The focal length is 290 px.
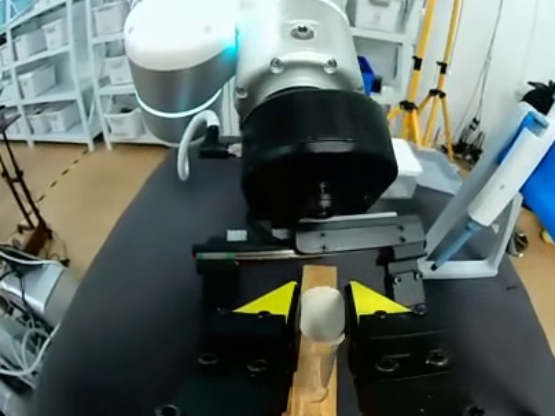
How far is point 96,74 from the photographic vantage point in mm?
1825

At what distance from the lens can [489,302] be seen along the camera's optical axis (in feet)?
1.057

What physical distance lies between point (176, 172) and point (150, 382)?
0.425 m

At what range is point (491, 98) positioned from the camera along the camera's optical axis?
1.914 m

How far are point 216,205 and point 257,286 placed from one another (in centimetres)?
18.7

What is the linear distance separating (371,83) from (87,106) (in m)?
2.451

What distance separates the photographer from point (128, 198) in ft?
5.710

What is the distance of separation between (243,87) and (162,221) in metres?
0.357

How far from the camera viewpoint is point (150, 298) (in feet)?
1.182

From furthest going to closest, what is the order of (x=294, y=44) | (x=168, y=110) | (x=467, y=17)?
(x=467, y=17) > (x=168, y=110) > (x=294, y=44)

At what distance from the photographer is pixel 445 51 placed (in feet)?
4.790

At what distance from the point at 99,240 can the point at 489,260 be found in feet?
5.773

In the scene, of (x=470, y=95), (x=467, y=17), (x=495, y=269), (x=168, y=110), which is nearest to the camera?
(x=168, y=110)

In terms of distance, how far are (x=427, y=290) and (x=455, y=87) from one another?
90.66 inches

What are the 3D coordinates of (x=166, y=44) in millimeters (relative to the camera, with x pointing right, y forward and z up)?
(-93, 192, 125)

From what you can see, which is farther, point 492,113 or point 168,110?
point 492,113

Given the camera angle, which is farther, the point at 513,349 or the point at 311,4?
the point at 513,349

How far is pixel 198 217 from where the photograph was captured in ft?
1.595

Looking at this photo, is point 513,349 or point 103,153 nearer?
point 513,349

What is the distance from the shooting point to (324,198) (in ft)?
0.388

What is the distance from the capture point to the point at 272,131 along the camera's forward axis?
0.105m

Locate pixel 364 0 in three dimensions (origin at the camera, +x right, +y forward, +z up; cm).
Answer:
(44.7, 126.1, 115.6)

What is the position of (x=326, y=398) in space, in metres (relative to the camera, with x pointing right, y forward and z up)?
(0.032, 0.193, -0.154)
